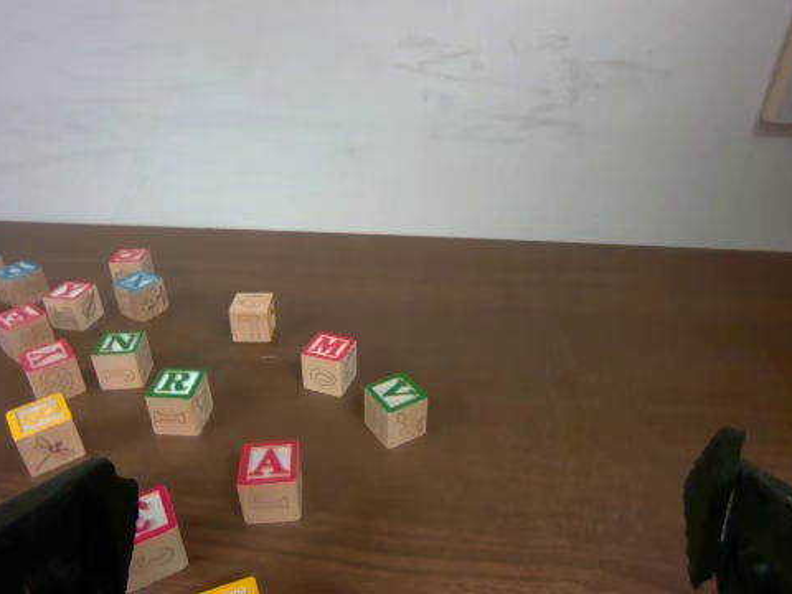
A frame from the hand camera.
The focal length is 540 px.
(1) If the block @ column 268, row 472 switched sides relative to the gripper, would it end up on the camera's left?
Solution: No.
(2) Does the left side of the frame lie nearer to the cube @ column 42, row 423 than the right side does?
Solution: Yes.
(3) An arrow in the image starts at the cube @ column 42, row 423 and ends at the block @ column 268, row 472. Ignoring vertical movement, which way does it point, left or right?
Solution: Right.
